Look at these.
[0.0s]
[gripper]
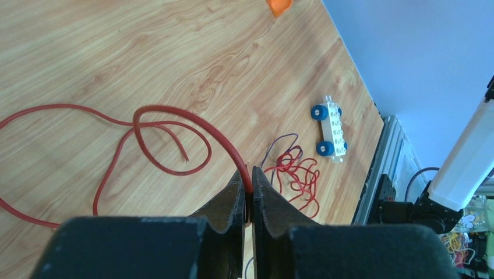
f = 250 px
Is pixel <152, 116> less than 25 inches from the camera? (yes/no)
yes
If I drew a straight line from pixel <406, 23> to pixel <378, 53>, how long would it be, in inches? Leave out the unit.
3.5
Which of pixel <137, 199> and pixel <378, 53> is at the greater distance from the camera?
pixel <378, 53>
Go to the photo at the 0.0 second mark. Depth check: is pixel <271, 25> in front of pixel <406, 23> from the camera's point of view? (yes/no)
yes
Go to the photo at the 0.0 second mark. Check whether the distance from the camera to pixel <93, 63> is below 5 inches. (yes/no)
no
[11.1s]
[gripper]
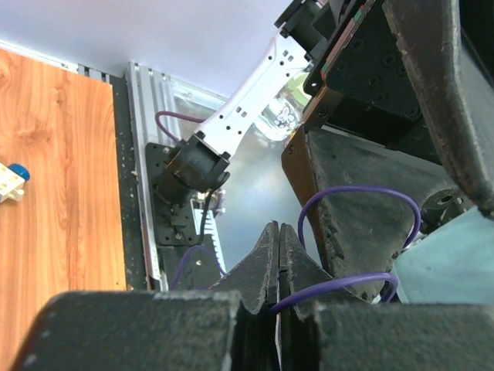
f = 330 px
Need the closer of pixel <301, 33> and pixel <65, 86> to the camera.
pixel <301, 33>
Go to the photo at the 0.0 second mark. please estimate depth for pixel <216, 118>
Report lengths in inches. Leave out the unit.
12.4
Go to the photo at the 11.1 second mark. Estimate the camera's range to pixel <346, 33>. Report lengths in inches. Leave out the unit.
4.8
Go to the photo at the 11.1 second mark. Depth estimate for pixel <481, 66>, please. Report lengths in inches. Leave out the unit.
3.3
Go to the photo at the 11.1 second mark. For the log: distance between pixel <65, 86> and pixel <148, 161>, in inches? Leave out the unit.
7.2
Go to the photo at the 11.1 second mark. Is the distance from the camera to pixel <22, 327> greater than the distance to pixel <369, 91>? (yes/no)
yes
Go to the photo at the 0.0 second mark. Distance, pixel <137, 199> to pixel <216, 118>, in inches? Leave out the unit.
5.1
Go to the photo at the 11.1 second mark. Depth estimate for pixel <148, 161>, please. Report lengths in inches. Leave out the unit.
23.7
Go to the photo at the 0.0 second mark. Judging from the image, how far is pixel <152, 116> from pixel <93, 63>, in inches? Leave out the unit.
2.8
